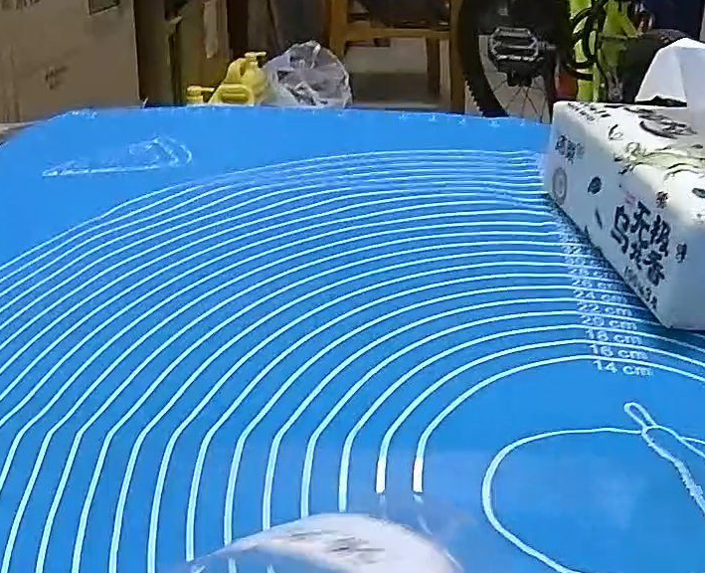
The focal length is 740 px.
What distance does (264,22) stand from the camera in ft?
6.186

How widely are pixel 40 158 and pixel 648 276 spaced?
0.349 meters

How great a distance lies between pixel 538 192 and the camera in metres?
0.373

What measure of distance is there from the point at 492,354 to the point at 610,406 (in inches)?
1.72

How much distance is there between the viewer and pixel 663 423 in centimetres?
21.6

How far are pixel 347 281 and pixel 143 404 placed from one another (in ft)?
0.326

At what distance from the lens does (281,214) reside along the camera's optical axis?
343 mm

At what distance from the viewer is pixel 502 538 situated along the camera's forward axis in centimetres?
17.6

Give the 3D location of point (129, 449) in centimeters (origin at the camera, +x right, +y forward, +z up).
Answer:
(-6.4, 20.3, -4.5)

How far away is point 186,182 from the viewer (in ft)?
1.252

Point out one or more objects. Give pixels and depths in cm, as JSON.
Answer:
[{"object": "white tissue pack", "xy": [702, 214], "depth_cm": 24.1}, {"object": "blue mat", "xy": [155, 373], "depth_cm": 23.7}]

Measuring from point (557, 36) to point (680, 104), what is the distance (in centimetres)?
89.8

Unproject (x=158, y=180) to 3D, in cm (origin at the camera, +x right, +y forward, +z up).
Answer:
(-10.2, 38.4, 5.8)

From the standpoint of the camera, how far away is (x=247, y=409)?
220 mm

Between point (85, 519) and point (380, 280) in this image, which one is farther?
point (380, 280)

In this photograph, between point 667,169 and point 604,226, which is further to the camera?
point 604,226

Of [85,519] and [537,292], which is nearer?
[85,519]

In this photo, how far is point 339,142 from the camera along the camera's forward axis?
0.436 m
